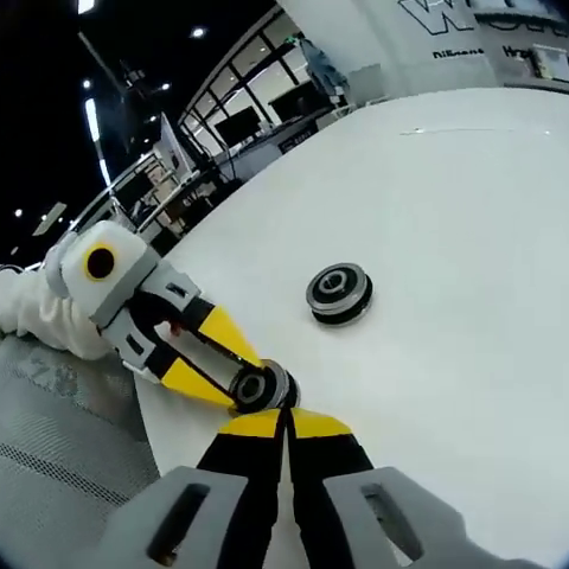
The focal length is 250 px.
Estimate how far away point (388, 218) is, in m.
0.205
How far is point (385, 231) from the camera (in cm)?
19.5
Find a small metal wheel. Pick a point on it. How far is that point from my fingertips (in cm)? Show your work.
Where the fingertips would meet: at (286, 405), depth: about 12.5 cm
Small metal wheel: at (339, 295), depth: about 14.8 cm
Ahead = object depth - fingertip depth = 14.8 - 12.5 = 2.3 cm
Right of the fingertips: about 3.2 cm
Down from the fingertips: about -5.9 cm
Distance = sqrt(ahead^2 + right^2 + down^2) = sqrt(2.3^2 + 3.2^2 + (-5.9)^2) = 7.1 cm
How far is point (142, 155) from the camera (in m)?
4.466
